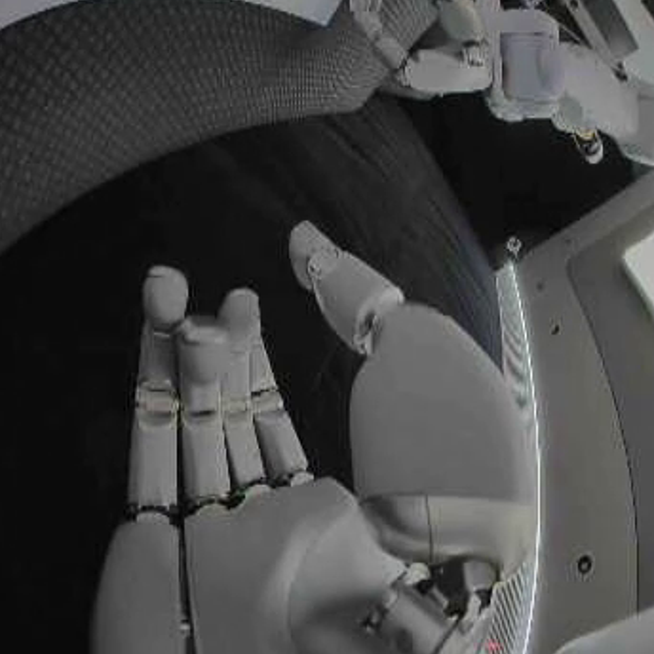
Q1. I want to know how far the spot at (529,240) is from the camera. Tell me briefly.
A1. Roughly 2.380 metres from the viewpoint.

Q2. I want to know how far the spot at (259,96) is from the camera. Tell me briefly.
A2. Roughly 0.287 metres from the viewpoint.

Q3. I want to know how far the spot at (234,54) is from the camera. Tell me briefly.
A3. Roughly 0.193 metres from the viewpoint.

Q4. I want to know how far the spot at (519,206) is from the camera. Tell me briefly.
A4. Roughly 2.252 metres from the viewpoint.

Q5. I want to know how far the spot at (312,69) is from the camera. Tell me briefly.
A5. Roughly 0.326 metres from the viewpoint.

